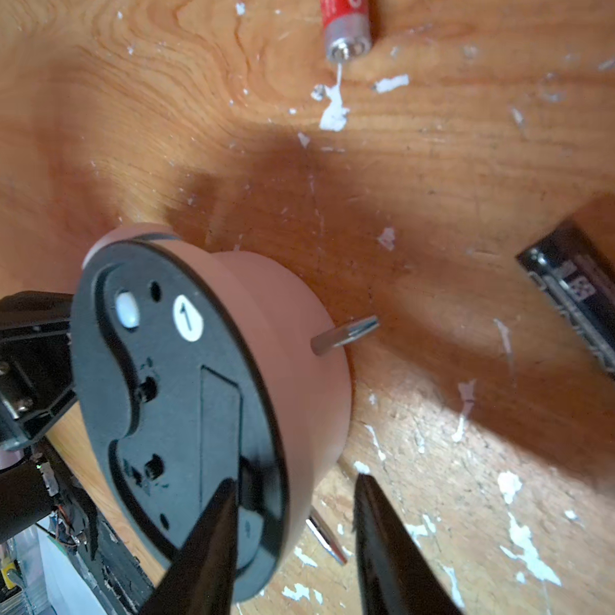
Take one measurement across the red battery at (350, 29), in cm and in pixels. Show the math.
True size: about 1.3 cm
Edges: (324, 32), (369, 27)
Size in pixels = sqrt((369 - 324)^2 + (32 - 27)^2) = 45 px
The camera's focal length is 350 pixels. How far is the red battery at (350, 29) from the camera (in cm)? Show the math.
Distance from the camera = focal length * true size / size in pixels = 350 * 1.3 / 45 = 10.1 cm
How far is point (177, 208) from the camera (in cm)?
17.8
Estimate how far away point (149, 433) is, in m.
0.13
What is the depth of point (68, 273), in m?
0.28
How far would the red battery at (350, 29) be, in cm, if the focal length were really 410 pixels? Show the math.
Distance from the camera = focal length * true size / size in pixels = 410 * 1.3 / 45 = 11.8 cm
